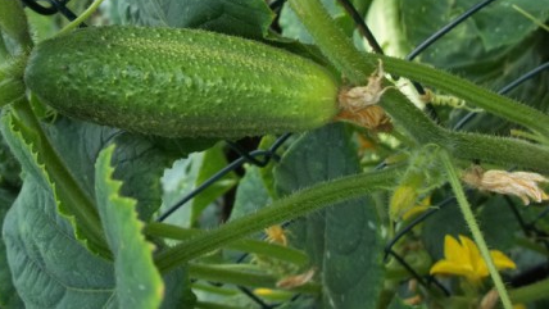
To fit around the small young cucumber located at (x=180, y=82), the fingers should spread three centimetres.
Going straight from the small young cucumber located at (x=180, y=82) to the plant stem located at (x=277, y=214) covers six centimetres.
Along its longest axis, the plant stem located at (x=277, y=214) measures eight centimetres.
